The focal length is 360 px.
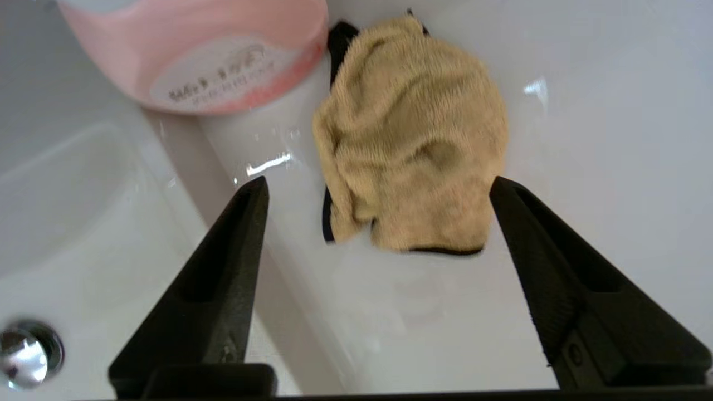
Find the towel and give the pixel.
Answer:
[411,128]

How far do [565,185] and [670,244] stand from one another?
0.09 m

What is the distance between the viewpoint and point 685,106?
0.769ft

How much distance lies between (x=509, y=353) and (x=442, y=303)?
0.219 ft

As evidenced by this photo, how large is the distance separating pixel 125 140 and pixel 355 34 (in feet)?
0.53

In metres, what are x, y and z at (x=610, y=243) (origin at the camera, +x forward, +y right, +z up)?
(0.256, 0.181, -0.030)

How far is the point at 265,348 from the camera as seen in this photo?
0.23 m

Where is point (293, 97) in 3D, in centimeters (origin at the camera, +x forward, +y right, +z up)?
(25.3, -4.6, 7.4)

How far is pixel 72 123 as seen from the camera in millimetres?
213

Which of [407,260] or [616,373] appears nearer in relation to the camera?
[616,373]

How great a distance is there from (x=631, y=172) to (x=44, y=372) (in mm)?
557

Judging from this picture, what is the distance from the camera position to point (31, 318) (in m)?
0.37

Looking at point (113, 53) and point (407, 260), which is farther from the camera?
point (407, 260)

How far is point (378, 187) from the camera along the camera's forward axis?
0.22 metres

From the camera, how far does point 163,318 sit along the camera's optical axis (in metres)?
0.07

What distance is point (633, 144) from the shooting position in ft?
0.79

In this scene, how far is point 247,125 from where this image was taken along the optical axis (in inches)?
10.18

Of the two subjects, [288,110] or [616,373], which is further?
[288,110]
